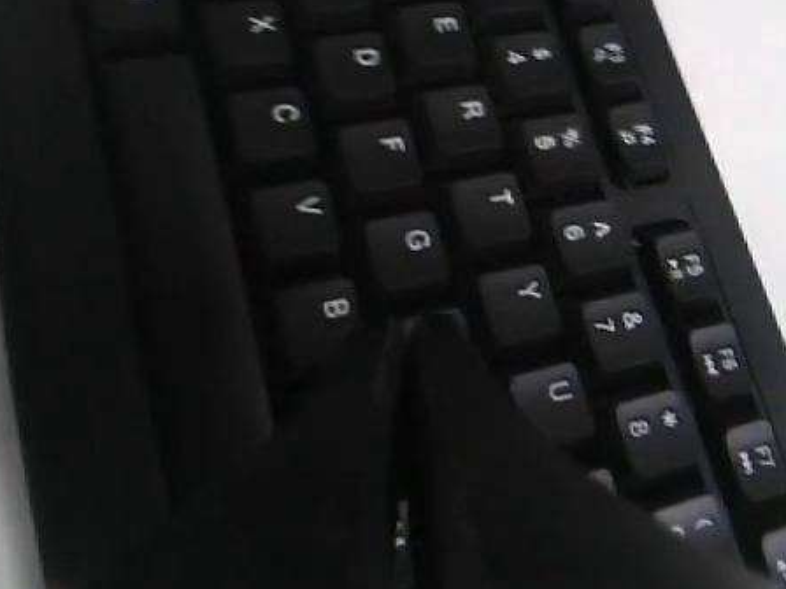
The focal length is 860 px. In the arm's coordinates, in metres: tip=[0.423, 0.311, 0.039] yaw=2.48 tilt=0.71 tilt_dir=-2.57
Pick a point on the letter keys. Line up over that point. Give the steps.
Letter keys: at (414, 242)
Going straight down, the gripper lands at: (349, 427)
Error right in the image ~ 0.012 m
Error up in the image ~ 0.033 m
Image right, in the arm's axes = (cos(yaw), sin(yaw)) = (cos(2.48), sin(2.48)) = (-0.789, 0.614)
Image up, in the arm's axes = (-sin(yaw), cos(yaw)) = (-0.614, -0.789)
Move = error right * image right + error up * image up = 0.012 * (-0.789, 0.614) + 0.033 * (-0.614, -0.789) = (-0.030, -0.019) m
Goal = tip + move = (0.423, 0.311) + (-0.030, -0.019) = (0.393, 0.292) m
Length of the move = sqrt((-0.030)**2 + (-0.019)**2) = 0.036 m
Lined up to begin with (within 0.02 m)? 0.036 >= 0.02, so no
